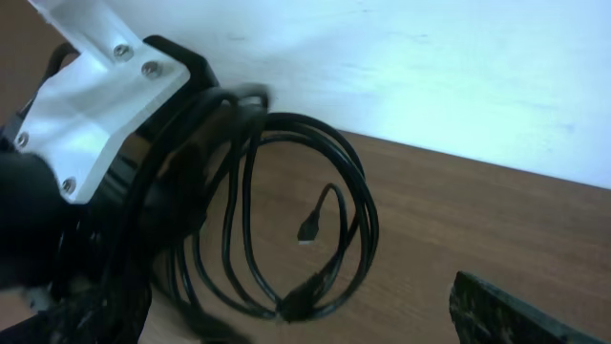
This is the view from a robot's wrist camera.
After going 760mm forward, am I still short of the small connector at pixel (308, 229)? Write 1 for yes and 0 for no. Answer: 0
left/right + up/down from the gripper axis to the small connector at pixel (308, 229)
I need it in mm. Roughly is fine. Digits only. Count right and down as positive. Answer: (7, 205)
